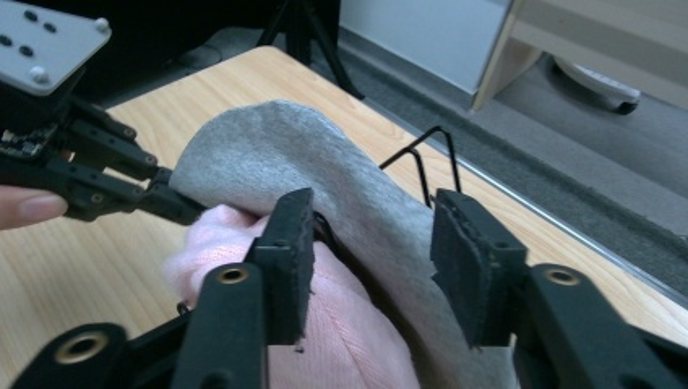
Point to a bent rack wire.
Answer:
(421, 164)

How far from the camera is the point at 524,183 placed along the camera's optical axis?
1190mm

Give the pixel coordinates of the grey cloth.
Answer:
[341, 195]

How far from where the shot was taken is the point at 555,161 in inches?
49.61

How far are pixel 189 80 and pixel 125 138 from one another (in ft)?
1.06

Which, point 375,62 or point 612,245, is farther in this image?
point 375,62

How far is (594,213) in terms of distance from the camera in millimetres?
1122

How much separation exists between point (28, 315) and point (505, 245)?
38.1cm

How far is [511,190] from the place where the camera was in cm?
116.5

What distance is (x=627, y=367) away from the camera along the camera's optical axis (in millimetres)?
48

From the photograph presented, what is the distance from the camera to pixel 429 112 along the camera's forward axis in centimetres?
141.1

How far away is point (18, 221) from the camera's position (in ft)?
0.58

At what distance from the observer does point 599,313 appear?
57 mm

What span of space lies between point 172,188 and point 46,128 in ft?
0.23

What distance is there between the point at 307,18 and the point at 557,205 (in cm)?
113.6

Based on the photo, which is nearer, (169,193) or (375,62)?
(169,193)

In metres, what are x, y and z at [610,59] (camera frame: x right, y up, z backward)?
(0.783, 0.396, -1.023)

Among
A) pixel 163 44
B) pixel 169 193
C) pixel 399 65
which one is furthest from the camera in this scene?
pixel 399 65

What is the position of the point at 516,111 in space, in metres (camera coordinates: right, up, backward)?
(0.708, 0.340, -1.433)
